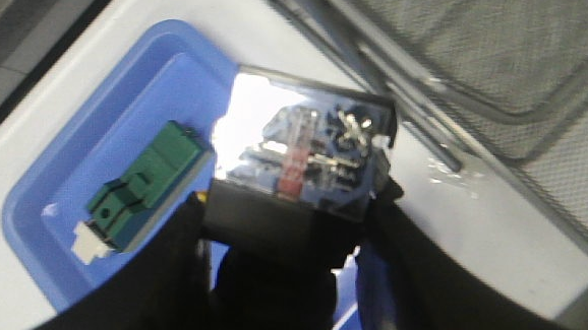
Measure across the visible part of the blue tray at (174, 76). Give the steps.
True size ≈ 26.3 cm
Edges: (30, 273), (217, 50)
Size in the image = √((217 - 30)² + (273 - 50)²) = 291 px
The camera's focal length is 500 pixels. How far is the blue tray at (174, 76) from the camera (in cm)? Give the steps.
Distance = focal length · true size / size in the image = 500 · 26.3 / 291 = 45.2 cm
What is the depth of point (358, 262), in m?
0.116
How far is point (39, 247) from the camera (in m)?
0.466
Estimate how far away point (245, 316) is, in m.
0.103
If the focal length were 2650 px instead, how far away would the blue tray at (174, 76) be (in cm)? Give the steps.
Distance = focal length · true size / size in the image = 2650 · 26.3 / 291 = 239.5 cm
